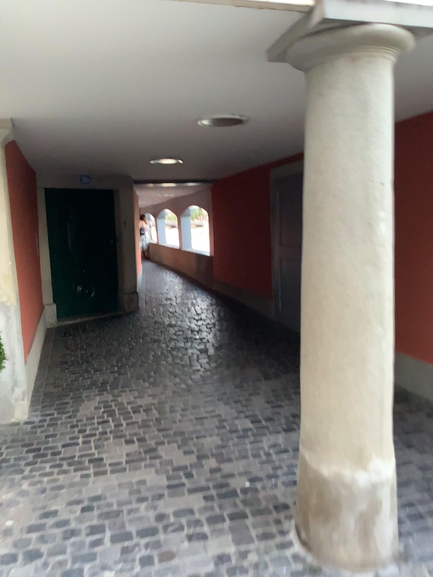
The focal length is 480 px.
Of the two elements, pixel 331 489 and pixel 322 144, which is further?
pixel 331 489

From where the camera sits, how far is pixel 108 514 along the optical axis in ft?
7.84

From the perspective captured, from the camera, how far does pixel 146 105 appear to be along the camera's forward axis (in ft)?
9.68

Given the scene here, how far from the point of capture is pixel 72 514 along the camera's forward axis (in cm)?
239

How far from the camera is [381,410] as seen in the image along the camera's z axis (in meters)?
1.98

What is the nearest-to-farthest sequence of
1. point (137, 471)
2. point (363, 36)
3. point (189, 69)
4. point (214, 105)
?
point (363, 36), point (189, 69), point (137, 471), point (214, 105)

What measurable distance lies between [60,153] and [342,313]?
3524mm

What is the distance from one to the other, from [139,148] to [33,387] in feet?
7.92

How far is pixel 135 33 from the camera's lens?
185 cm

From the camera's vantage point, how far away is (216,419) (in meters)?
3.43

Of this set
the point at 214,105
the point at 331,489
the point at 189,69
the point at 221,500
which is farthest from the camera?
the point at 214,105

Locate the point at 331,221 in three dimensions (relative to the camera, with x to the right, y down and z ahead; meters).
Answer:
(0.46, -0.24, 1.90)

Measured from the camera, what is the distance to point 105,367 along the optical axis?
4676 millimetres

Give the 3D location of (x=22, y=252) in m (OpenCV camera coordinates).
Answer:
(-1.59, -0.25, 3.96)

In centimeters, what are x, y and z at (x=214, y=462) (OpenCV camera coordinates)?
(-1, 107, 285)

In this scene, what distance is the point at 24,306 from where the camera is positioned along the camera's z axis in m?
3.83

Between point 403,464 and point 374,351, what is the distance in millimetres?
1290

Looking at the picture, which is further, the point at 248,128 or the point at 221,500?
the point at 248,128

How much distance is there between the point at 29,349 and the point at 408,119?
11.8 ft

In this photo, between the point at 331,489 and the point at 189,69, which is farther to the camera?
the point at 189,69

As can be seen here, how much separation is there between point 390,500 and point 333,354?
690mm

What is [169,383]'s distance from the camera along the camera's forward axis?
165 inches

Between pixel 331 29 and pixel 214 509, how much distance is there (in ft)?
7.26
